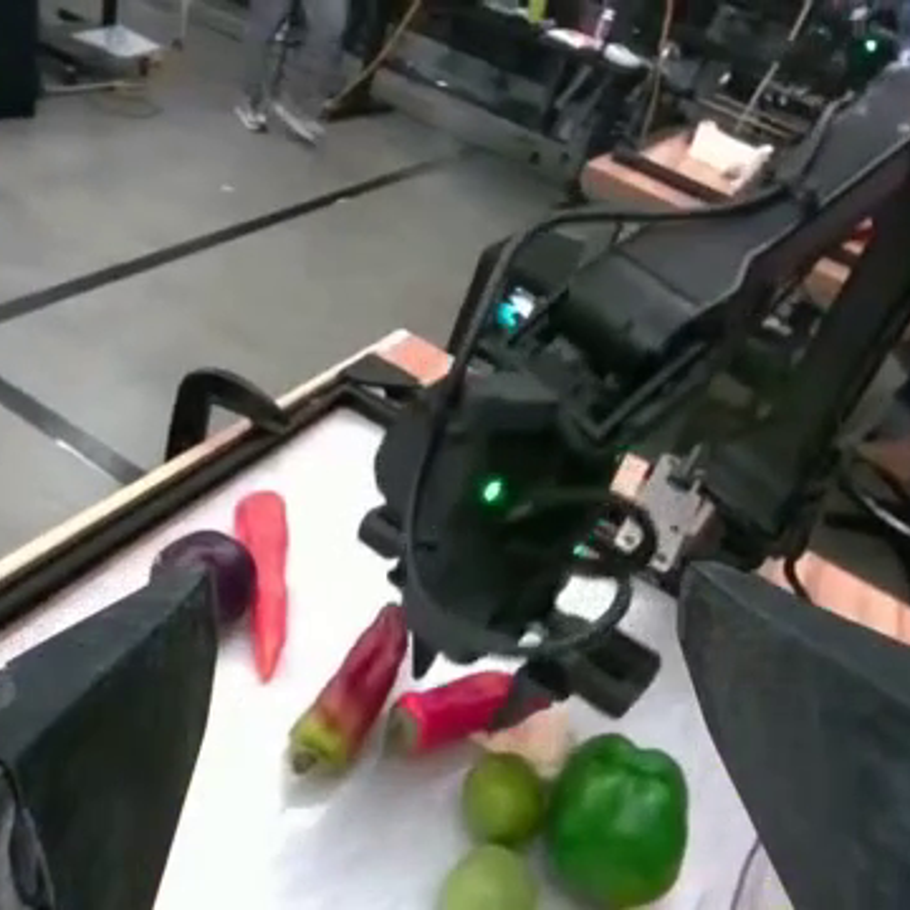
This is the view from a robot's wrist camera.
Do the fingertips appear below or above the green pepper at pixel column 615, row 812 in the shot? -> Above.
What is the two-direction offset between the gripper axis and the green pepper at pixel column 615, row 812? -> Right by 4.5 inches, down by 10.2 inches.
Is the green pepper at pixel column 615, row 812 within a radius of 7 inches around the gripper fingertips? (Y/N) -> N.
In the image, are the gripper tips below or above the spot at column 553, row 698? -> Above.
